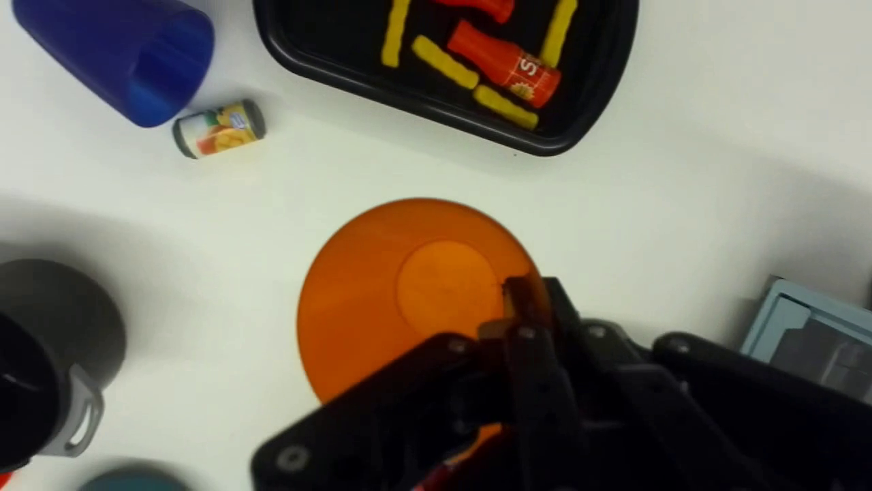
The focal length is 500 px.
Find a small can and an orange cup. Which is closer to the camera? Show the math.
Small can: pixel (220, 127), depth ~ 32.3 cm
Orange cup: pixel (354, 299), depth ~ 18.0 cm
Compare the depths: 18.0 < 32.3
Closer to the camera: orange cup
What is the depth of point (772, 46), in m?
0.403
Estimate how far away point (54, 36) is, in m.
0.267
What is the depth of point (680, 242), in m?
0.439
